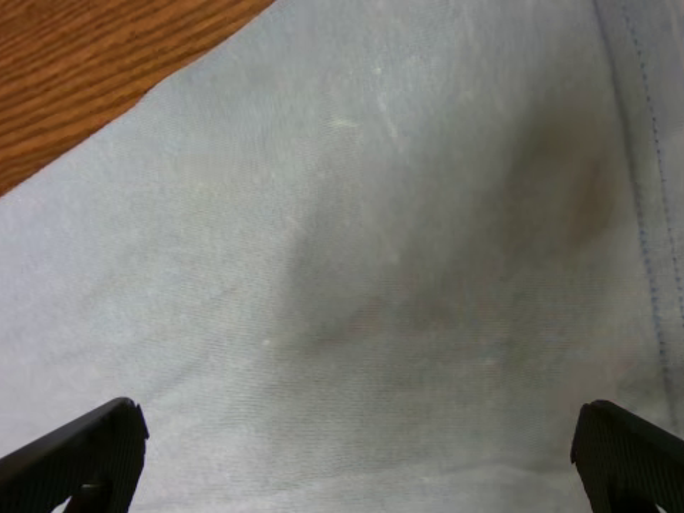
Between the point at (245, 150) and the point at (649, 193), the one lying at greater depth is the point at (245, 150).
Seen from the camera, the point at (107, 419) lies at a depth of 8 cm.
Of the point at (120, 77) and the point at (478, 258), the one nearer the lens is the point at (478, 258).
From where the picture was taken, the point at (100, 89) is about 16 cm away.
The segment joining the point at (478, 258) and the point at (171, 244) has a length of 11 cm.
